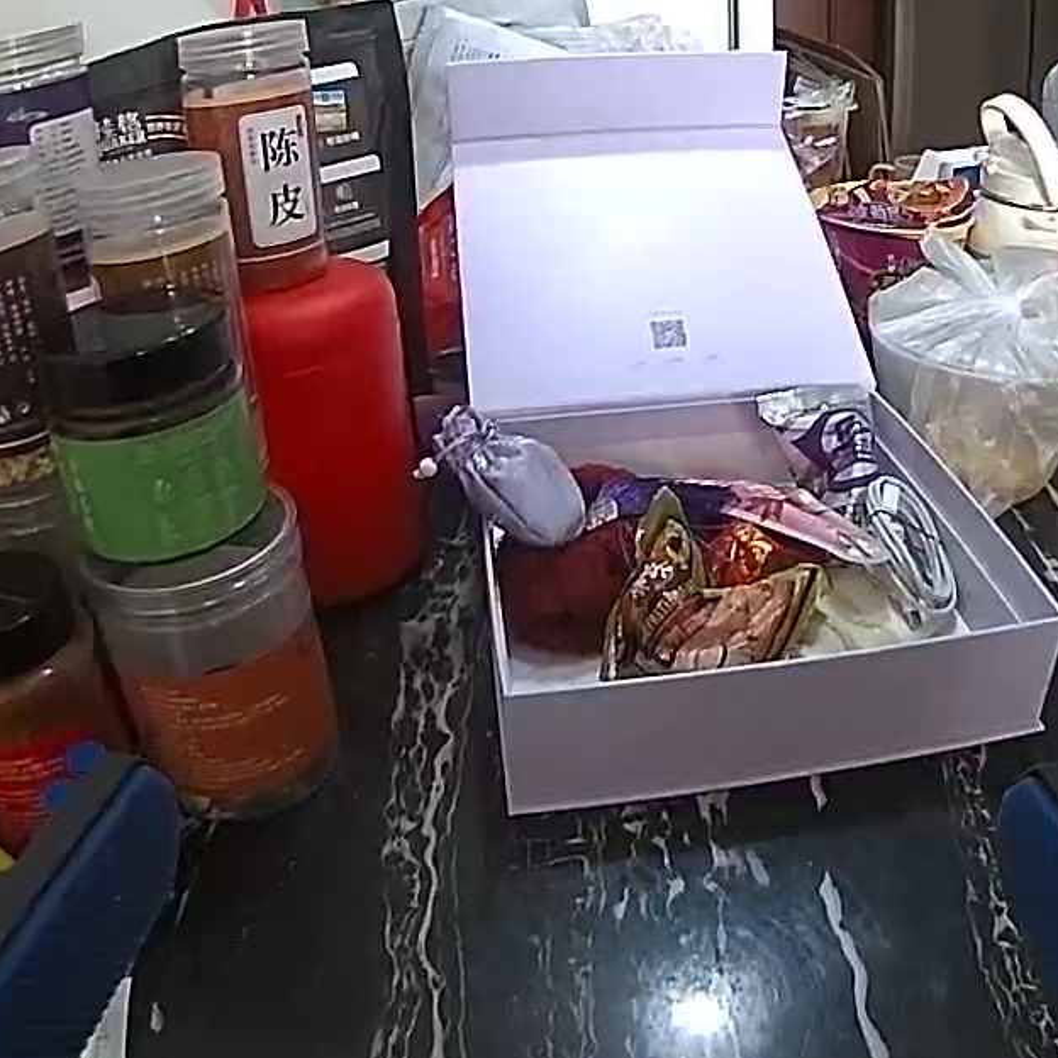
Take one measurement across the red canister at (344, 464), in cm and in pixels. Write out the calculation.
True size ≈ 15.3 cm
Opposite edges: (313, 277), (366, 595)
Apparent size = √((366 − 313)² + (595 − 277)²) = 322 px
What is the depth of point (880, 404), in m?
0.551
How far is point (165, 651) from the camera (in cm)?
33.4
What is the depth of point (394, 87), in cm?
54.9
